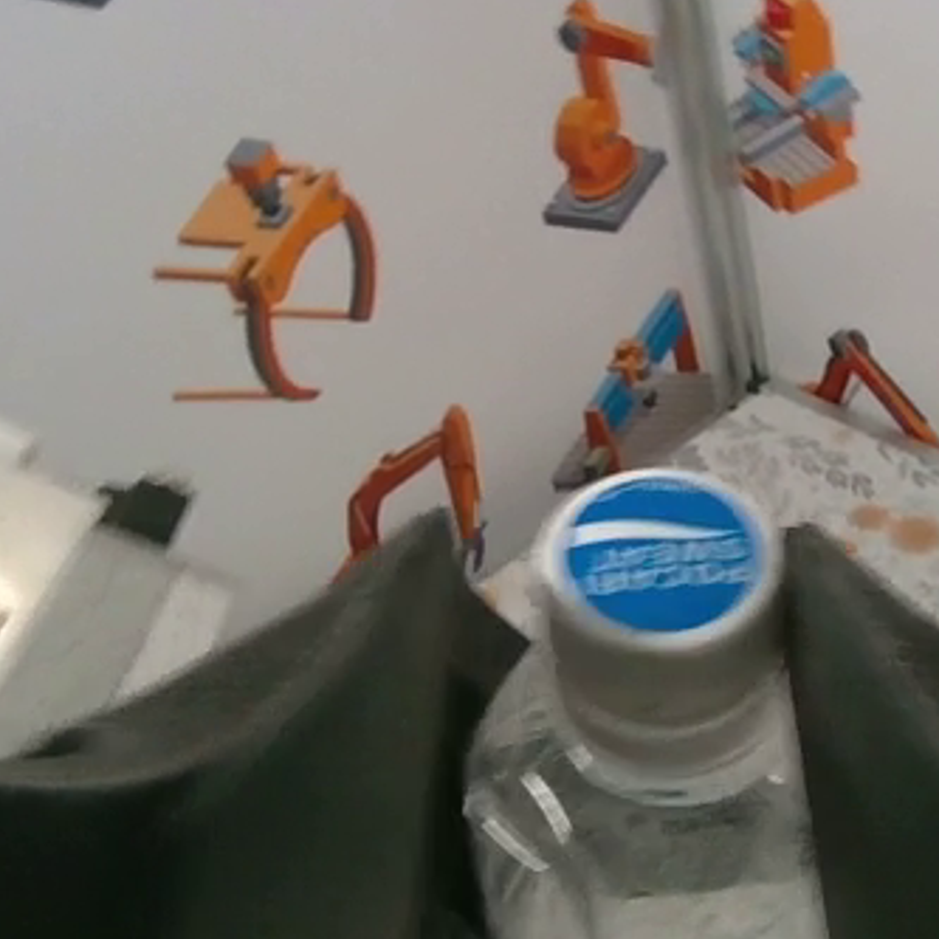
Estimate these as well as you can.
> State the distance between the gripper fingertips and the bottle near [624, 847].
around 0.040 meters
